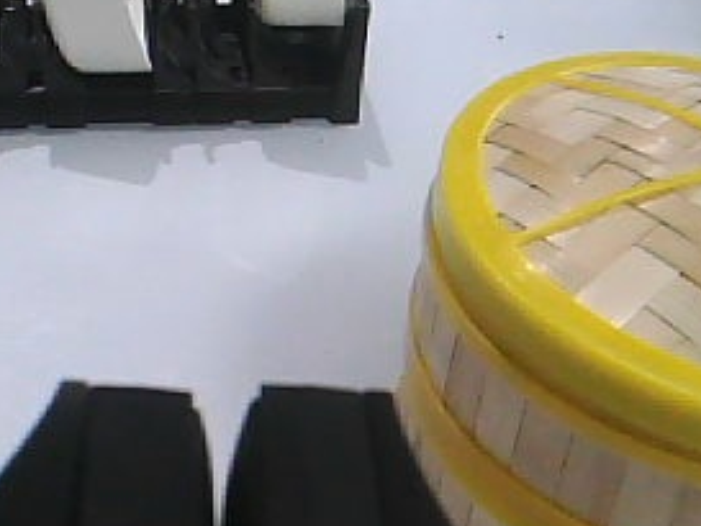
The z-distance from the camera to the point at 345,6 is 70.1 cm.
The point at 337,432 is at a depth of 10.8 cm.
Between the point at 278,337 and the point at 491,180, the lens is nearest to the point at 491,180.
